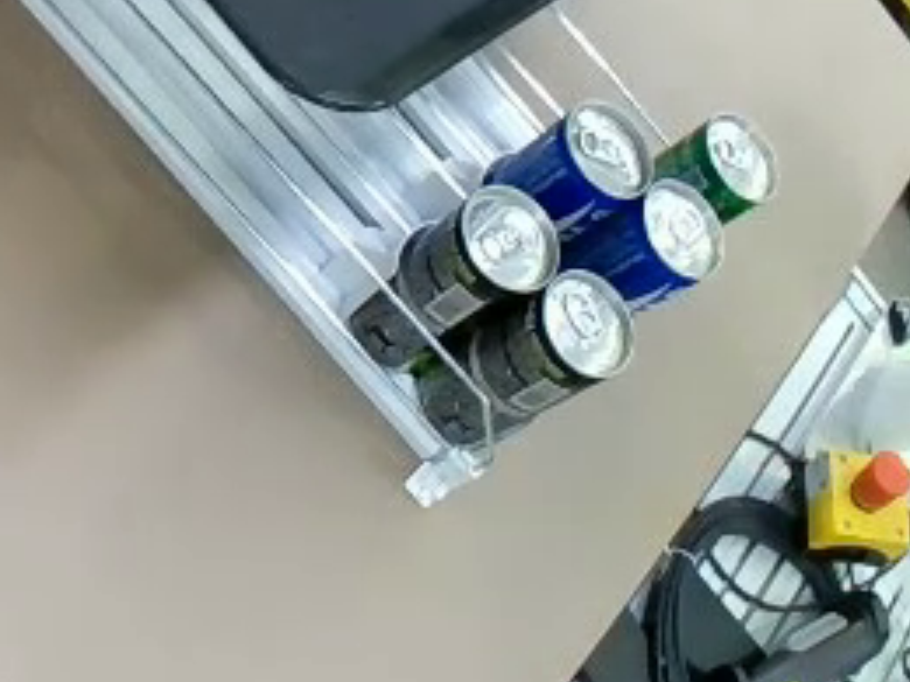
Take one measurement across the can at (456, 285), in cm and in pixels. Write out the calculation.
True size ≈ 4.5 cm
Edges: (421, 233), (476, 314)
Size in the image = √((476 − 421)² + (314 − 233)²) = 98 px
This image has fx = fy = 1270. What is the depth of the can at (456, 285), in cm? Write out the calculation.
Distance = focal length × true size ÷ size in the image = 1270 × 4.5 ÷ 98 = 58.3 cm
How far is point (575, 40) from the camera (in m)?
0.81
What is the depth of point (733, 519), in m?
0.94
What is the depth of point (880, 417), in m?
1.02
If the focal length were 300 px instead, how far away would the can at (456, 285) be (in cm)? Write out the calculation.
Distance = focal length × true size ÷ size in the image = 300 × 4.5 ÷ 98 = 13.8 cm
